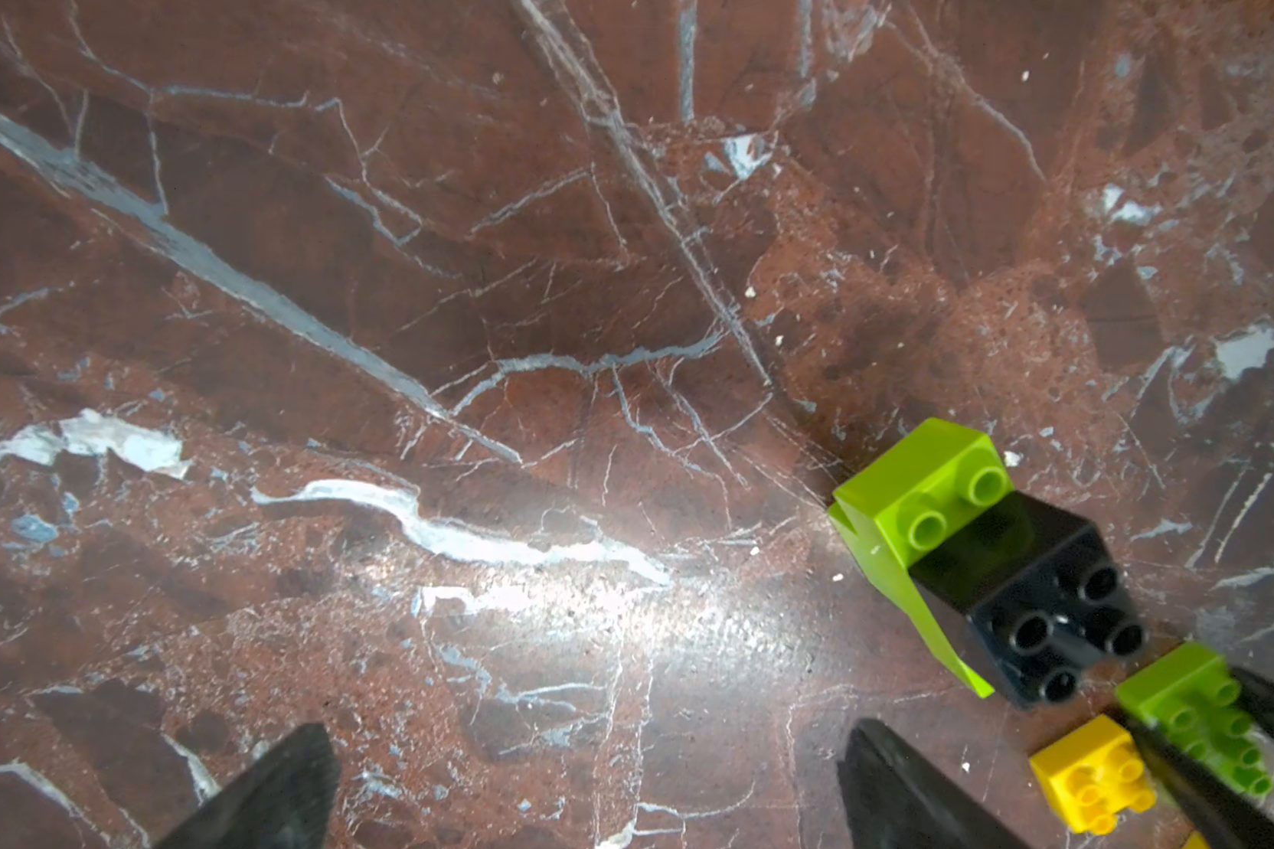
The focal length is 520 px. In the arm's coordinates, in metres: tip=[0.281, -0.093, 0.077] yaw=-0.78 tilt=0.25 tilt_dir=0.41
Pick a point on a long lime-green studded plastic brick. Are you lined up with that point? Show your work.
Long lime-green studded plastic brick: pixel (935, 480)
Spot straight below the gripper: (569, 574)
Gap right in the image ≈ 0.085 m
Gap up in the image ≈ 0.038 m
Image right, in the arm's axes = (cos(yaw), sin(yaw)) = (cos(-0.78), sin(-0.78)) = (0.711, -0.703)
Image up, in the arm's axes = (-sin(yaw), cos(yaw)) = (0.703, 0.711)
Move = gap right * image right + gap up * image up = 0.085 * (0.711, -0.703) + 0.038 * (0.703, 0.711) = (0.087, -0.033) m
Goal = tip + move = (0.281, -0.093) + (0.087, -0.033) = (0.368, -0.126) m
Length of the move = sqrt(0.087^2 + (-0.033)^2) = 0.093 m
Lined up (within 0.02 m)? 0.093 >= 0.02, so no
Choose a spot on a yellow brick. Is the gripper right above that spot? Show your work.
Yellow brick: pixel (1089, 767)
Spot straight below the gripper: (569, 574)
Gap right in the image ≈ 0.189 m
Gap up in the image ≈ -0.076 m
Image right, in the arm's axes = (cos(yaw), sin(yaw)) = (cos(-0.78), sin(-0.78)) = (0.711, -0.703)
Image up, in the arm's axes = (-sin(yaw), cos(yaw)) = (0.703, 0.711)
Move = gap right * image right + gap up * image up = 0.189 * (0.711, -0.703) + (-0.076) * (0.703, 0.711) = (0.081, -0.187) m
Goal = tip + move = (0.281, -0.093) + (0.081, -0.187) = (0.362, -0.280) m
Length of the move = sqrt(0.081^2 + (-0.187)^2) = 0.204 m
Lined up (within 0.02 m)? 0.204 >= 0.02, so no
